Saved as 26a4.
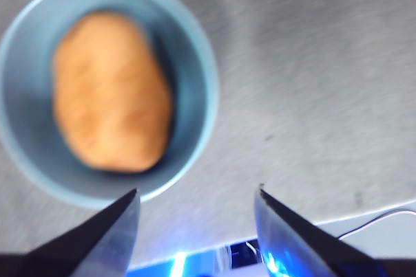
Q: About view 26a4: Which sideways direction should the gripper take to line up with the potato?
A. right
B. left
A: B
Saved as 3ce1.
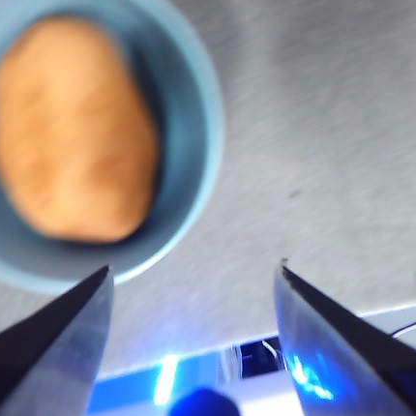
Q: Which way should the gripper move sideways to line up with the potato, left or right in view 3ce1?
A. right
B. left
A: B
